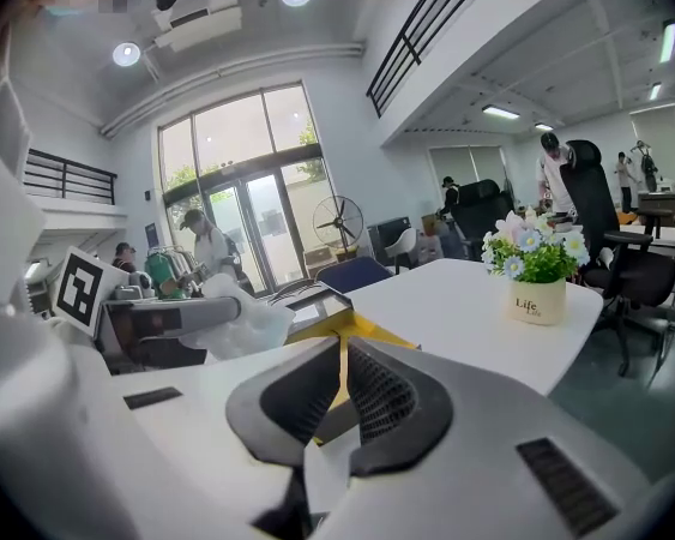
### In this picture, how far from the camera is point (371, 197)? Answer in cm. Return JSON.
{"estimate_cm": 331}

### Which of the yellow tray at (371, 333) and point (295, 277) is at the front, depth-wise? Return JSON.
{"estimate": "yellow tray at (371, 333)"}

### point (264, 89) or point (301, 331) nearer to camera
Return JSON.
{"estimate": "point (301, 331)"}

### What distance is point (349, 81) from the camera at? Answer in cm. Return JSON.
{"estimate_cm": 271}

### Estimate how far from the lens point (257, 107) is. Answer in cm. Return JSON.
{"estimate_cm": 282}

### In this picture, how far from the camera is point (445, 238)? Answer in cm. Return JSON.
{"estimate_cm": 316}

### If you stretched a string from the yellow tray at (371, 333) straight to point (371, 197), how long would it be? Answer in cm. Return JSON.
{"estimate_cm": 336}

